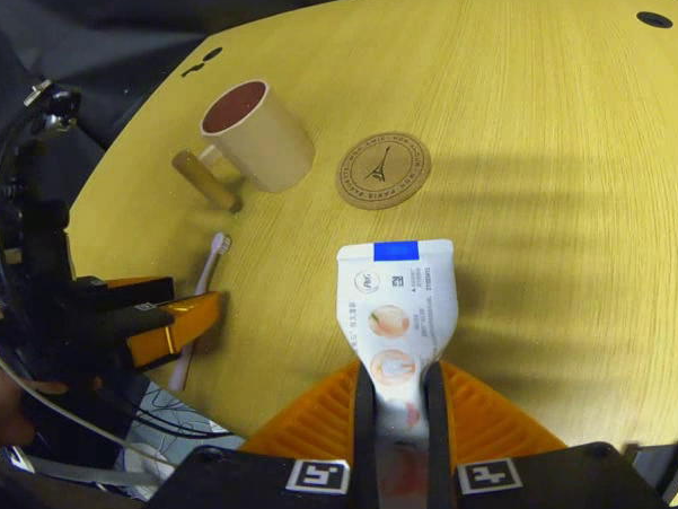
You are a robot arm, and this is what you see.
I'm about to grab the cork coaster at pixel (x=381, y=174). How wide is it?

I'd say 3.7 in.

